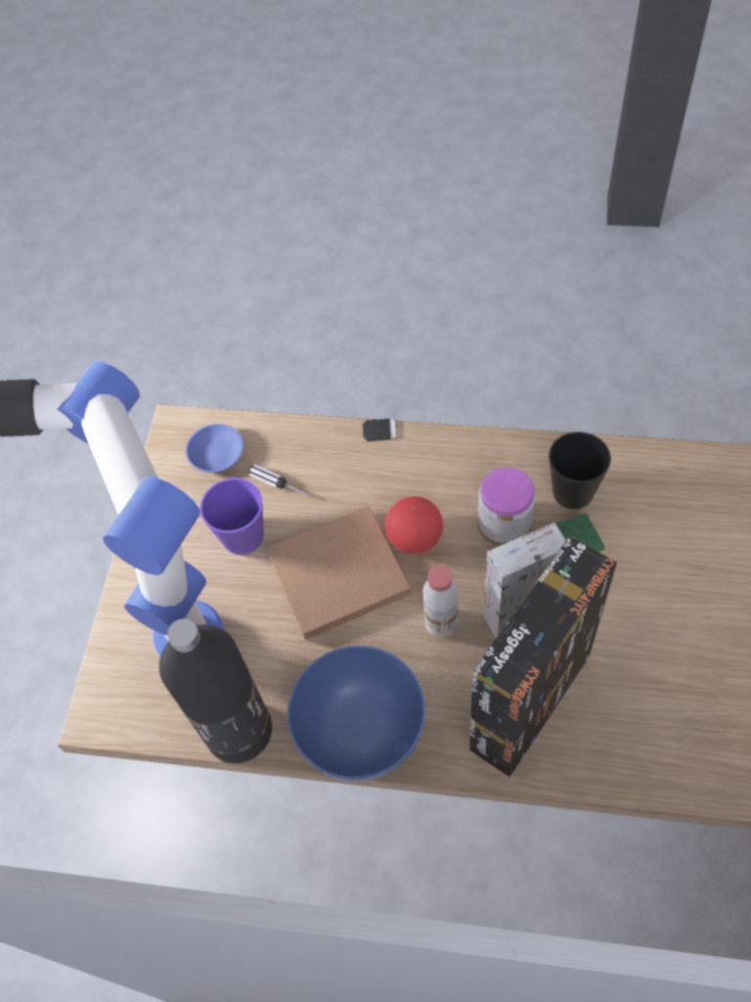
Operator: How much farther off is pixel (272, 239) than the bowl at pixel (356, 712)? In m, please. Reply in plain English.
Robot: It's 1.61 m farther away.
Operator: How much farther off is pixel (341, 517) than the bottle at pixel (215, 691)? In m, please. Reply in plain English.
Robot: It's 0.35 m farther away.
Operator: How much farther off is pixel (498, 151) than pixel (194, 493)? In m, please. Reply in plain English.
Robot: It's 1.54 m farther away.
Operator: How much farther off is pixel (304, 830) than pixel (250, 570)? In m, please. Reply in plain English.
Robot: It's 0.64 m farther away.
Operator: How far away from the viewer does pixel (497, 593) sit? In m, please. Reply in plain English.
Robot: It's roughly 1.23 m from the lens.
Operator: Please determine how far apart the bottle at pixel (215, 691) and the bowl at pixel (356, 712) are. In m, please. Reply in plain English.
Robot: 0.27 m or so.
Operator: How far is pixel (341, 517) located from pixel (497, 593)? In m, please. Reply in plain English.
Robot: I'd say 0.29 m.
